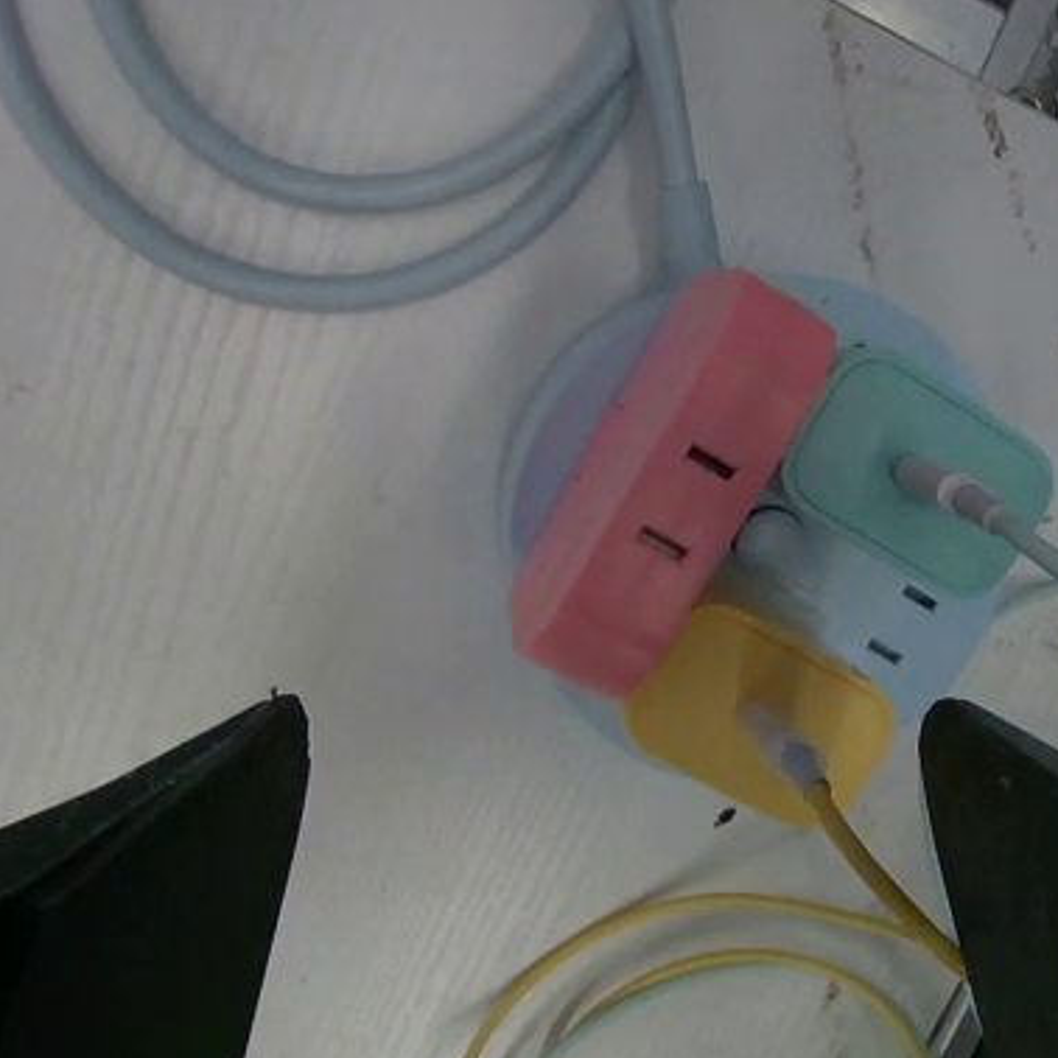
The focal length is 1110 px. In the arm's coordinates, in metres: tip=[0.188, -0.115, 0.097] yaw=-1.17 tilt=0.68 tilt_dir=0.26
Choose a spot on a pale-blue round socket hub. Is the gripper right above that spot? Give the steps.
Pale-blue round socket hub: at (877, 614)
Going straight down, the gripper lands at: (605, 703)
Offset right in the image: about 0.061 m
Offset up in the image: about -0.001 m
Image right, in the arm's axes = (cos(yaw), sin(yaw)) = (cos(-1.17), sin(-1.17)) = (0.390, -0.921)
Image up, in the arm's axes = (-sin(yaw), cos(yaw)) = (0.921, 0.390)
Move = offset right * image right + offset up * image up = 0.061 * (0.390, -0.921) + (-0.001) * (0.921, 0.390) = (0.023, -0.057) m
Target = tip + move = (0.188, -0.115) + (0.023, -0.057) = (0.211, -0.172) m
Length of the move = sqrt(0.023^2 + (-0.057)^2) = 0.061 m
Lined up (within 0.02 m)? 0.061 >= 0.02, so no
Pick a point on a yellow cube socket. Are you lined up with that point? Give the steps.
Yellow cube socket: at (729, 661)
Going straight down, the gripper lands at: (605, 703)
Offset right in the image: about 0.021 m
Offset up in the image: about 0.002 m
Image right, in the arm's axes = (cos(yaw), sin(yaw)) = (cos(-1.17), sin(-1.17)) = (0.390, -0.921)
Image up, in the arm's axes = (-sin(yaw), cos(yaw)) = (0.921, 0.390)
Move = offset right * image right + offset up * image up = 0.021 * (0.390, -0.921) + 0.002 * (0.921, 0.390) = (0.010, -0.019) m
Target = tip + move = (0.188, -0.115) + (0.010, -0.019) = (0.198, -0.134) m
Length of the move = sqrt(0.010^2 + (-0.019)^2) = 0.021 m
Lined up (within 0.02 m)? 0.021 >= 0.02, so no
